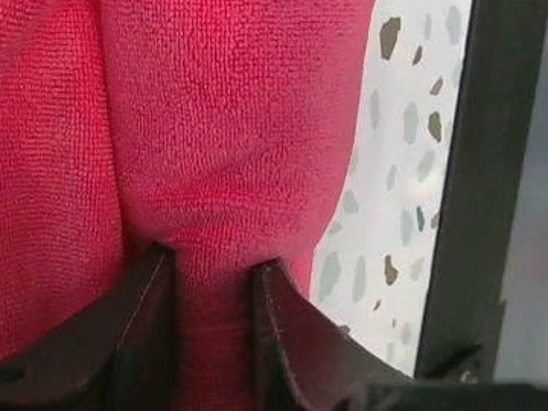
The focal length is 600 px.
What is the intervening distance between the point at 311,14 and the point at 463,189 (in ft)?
0.79

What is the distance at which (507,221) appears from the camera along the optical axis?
398mm

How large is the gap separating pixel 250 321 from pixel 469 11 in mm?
232

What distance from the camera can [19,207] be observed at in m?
0.12

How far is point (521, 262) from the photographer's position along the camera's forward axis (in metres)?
0.44

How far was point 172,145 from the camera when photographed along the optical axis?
120 millimetres

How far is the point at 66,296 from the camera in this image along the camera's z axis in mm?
127

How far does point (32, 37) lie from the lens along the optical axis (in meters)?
0.11

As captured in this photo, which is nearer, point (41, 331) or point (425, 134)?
point (41, 331)

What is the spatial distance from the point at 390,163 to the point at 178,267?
0.507ft

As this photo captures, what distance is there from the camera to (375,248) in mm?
268

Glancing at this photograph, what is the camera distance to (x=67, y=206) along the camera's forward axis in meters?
0.12

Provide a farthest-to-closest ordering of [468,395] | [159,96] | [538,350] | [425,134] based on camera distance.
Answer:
[538,350] > [425,134] > [159,96] > [468,395]

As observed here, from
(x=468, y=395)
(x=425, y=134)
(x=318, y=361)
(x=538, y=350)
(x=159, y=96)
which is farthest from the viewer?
(x=538, y=350)

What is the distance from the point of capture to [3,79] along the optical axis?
108mm

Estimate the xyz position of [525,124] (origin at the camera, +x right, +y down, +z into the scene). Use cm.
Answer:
(16.2, -5.3, 38.6)

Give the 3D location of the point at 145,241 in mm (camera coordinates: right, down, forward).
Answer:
(-29, 8, 134)

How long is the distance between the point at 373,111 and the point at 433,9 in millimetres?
63

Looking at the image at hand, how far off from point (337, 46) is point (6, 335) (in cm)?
8.9

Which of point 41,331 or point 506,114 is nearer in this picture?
point 41,331

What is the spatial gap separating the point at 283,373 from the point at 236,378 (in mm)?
61

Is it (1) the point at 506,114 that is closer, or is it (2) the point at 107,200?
(2) the point at 107,200

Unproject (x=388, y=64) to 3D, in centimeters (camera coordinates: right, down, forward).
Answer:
(4.7, -5.8, 24.4)
